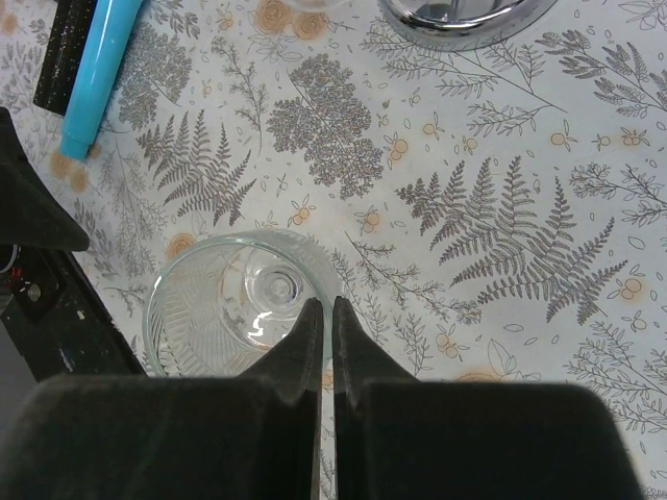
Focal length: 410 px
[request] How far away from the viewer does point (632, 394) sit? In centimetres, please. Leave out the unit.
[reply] 25.2
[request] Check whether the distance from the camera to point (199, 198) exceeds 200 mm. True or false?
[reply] true
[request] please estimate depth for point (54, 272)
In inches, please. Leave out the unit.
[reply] 18.2
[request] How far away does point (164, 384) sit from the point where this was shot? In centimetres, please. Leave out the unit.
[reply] 3.5
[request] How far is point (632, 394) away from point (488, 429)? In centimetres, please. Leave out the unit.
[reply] 29.0
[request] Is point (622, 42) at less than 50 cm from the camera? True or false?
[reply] true
